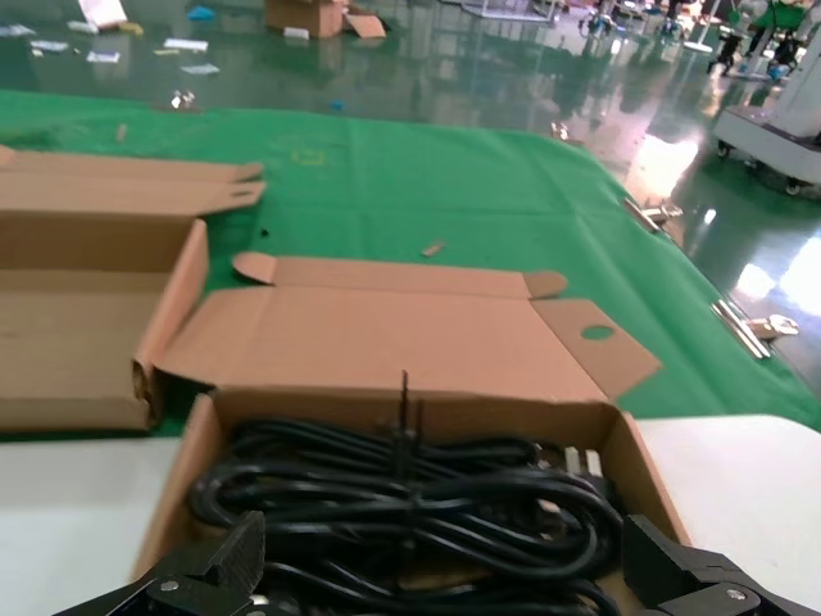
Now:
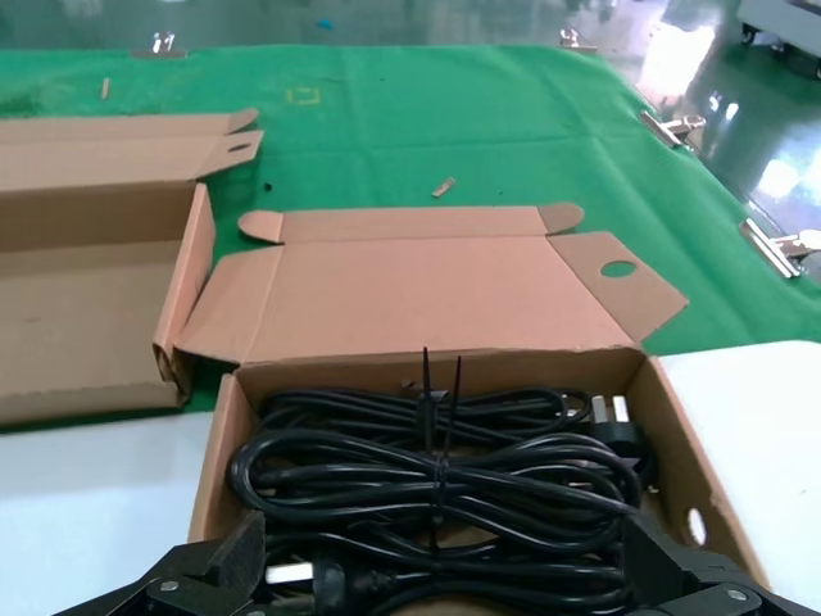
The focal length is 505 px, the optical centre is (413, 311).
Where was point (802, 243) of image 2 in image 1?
[772, 326]
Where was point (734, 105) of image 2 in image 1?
[712, 211]
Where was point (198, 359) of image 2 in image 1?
[174, 383]
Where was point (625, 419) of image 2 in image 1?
[598, 473]
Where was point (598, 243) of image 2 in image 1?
[579, 309]
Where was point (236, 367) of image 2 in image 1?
[213, 389]
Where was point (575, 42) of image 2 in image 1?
[564, 134]
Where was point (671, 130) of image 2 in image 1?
[651, 217]
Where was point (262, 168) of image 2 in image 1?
[261, 216]
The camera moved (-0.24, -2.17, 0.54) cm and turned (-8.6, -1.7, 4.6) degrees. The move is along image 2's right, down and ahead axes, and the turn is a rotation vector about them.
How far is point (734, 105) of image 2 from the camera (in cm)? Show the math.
In image 1: (712, 211)
Lens distortion: small
With the camera's turn undone = (712, 211) rotated by (8.6, 1.7, -4.6) degrees = (735, 100)
Parallax in y = 100 - 105 = -5 px, too small to triangulate
Estimated depth: about 246.3 cm
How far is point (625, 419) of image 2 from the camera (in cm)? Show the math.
In image 1: (598, 473)
Lens distortion: small
With the camera's turn undone = (598, 473) rotated by (8.6, 1.7, -4.6) degrees = (618, 379)
Parallax in y = 379 - 419 = -40 px
Pixels from centre = 379 - 311 = 68 px
Depth = (focal length * move down - pixels from centre * move ahead) / parallax = (505 * (-2.17) - 68 * 0.54) / (-40) = (-1095.85 - 36.72) / (-40) = -1132.57 / (-40) = 28.3 cm
